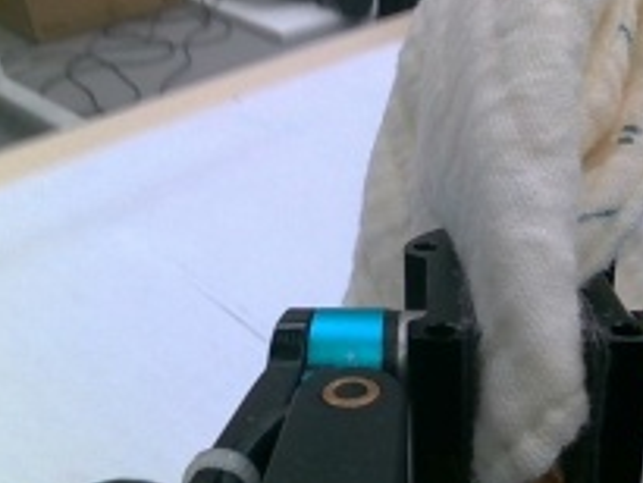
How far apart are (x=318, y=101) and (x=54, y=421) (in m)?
0.281

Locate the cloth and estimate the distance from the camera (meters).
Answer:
(556,161), 0.085 meters

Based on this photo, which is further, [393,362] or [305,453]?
[393,362]

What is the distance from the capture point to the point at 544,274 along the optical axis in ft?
0.266

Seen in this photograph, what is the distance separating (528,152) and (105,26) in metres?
2.504

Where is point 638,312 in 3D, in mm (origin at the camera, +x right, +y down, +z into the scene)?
(41, 9, 82)

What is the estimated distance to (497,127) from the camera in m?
0.089

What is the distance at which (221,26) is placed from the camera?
7.829 feet

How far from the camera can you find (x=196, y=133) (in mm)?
445

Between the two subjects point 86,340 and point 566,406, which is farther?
point 86,340

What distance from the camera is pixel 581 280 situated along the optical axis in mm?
92

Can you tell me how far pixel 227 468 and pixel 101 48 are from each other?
7.711 ft

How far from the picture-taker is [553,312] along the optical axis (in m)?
0.079

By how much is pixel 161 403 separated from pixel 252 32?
7.218 feet

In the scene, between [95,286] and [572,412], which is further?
[95,286]

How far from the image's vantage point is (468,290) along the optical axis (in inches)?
3.49

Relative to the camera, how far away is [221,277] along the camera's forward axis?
33.3 cm

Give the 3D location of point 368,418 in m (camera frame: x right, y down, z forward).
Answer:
(0.005, 0.017, 0.067)
